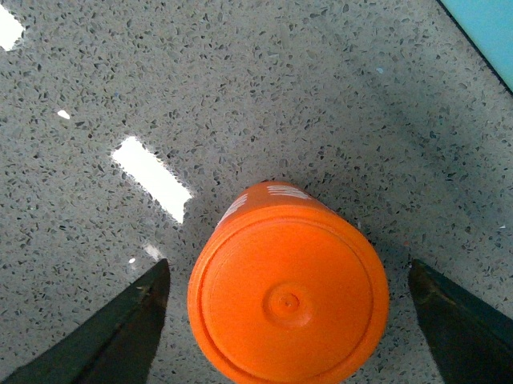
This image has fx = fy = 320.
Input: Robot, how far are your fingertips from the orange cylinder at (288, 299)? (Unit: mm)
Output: 29
